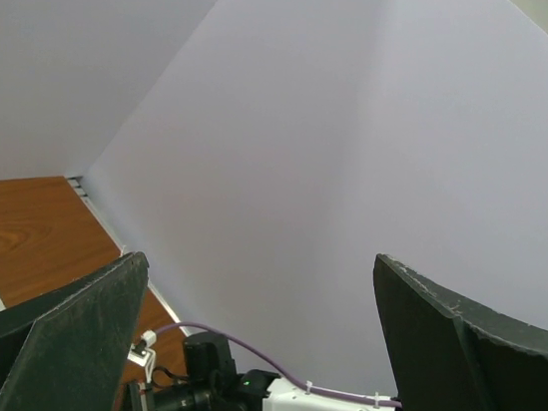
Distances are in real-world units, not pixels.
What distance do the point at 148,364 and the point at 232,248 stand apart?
1.114 ft

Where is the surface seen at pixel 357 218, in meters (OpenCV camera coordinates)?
(0.171, 0.027, 0.790)

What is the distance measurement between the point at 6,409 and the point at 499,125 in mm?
779

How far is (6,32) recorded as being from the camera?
577mm

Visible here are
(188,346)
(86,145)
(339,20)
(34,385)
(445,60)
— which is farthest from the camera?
(86,145)

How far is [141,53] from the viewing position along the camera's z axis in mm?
812

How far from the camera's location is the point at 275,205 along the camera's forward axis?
2.789 feet

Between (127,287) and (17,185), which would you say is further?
(17,185)

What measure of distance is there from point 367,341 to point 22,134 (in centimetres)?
81.3

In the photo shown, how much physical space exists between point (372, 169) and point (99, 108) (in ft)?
1.995

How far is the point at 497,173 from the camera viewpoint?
690mm

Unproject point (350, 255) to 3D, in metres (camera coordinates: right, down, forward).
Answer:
(0.159, 0.104, 0.804)

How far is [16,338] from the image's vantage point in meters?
0.075

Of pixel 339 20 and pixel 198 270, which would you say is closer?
pixel 339 20

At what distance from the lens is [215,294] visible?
930 mm

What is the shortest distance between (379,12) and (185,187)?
563mm

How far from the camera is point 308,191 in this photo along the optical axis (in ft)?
2.693

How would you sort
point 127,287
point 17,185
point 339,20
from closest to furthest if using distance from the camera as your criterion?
1. point 127,287
2. point 339,20
3. point 17,185

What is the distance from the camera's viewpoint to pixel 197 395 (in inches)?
23.33

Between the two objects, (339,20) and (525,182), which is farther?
(339,20)

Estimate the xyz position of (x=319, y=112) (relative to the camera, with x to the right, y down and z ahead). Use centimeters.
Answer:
(9.5, -19.2, 79.5)

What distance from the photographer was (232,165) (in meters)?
0.877

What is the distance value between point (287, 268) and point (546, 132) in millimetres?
553
